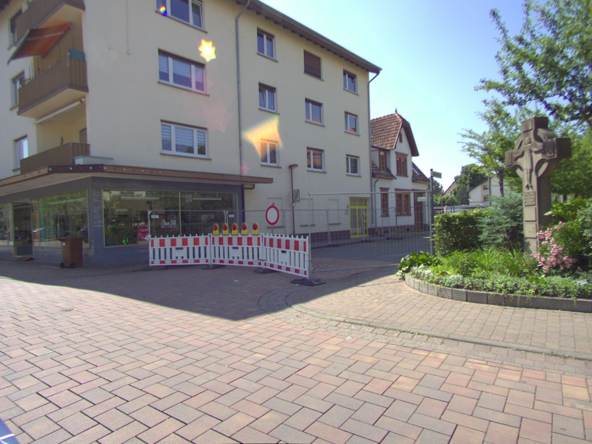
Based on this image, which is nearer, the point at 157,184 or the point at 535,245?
the point at 535,245

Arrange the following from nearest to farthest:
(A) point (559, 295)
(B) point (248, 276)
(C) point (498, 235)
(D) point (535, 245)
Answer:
1. (A) point (559, 295)
2. (D) point (535, 245)
3. (C) point (498, 235)
4. (B) point (248, 276)

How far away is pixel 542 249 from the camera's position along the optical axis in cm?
711

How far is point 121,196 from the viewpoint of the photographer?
14846 millimetres

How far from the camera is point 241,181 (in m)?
15.9

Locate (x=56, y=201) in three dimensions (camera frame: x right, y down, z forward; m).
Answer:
(-11.18, -0.95, 16.48)

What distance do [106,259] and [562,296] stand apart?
12.9 meters

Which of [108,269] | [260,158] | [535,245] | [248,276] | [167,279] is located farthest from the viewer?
[260,158]

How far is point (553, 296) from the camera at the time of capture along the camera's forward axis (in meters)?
5.65

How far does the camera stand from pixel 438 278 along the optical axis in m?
7.01

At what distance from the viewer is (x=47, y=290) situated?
27.0 feet

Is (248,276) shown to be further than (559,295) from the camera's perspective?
Yes

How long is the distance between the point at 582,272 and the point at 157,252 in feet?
42.4

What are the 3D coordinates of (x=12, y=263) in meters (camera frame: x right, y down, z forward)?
(-12.28, 1.77, 15.12)

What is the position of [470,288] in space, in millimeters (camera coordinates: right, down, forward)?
(2804, 1045, 6201)

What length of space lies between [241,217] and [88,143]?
7378mm

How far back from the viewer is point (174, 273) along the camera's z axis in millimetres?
11018

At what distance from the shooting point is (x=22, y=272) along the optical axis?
39.5 ft

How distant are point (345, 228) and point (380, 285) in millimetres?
16816

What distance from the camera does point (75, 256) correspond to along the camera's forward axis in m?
12.3

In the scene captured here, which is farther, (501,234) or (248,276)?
(248,276)

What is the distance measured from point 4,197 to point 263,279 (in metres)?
16.0

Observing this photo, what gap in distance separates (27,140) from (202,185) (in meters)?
8.13
